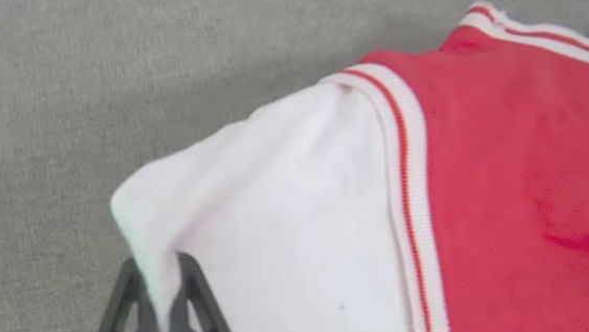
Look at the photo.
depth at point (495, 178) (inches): 9.9
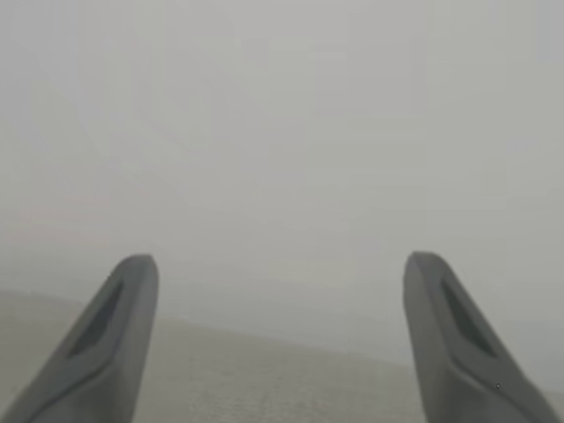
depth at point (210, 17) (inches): 19.9
